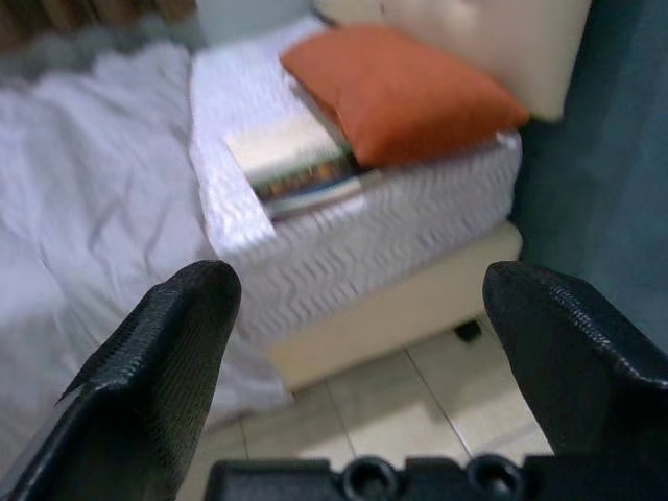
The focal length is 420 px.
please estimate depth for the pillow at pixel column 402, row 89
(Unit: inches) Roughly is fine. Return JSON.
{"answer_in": 22}
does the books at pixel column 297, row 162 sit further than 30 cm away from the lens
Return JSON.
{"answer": true}
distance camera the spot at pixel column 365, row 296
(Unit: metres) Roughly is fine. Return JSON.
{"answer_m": 0.68}
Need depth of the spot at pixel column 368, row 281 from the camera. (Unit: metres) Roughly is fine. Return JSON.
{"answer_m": 0.67}
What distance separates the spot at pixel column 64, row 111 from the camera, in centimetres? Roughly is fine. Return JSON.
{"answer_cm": 94}
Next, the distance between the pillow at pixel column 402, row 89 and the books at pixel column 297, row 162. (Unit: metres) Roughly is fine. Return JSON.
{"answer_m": 0.20}
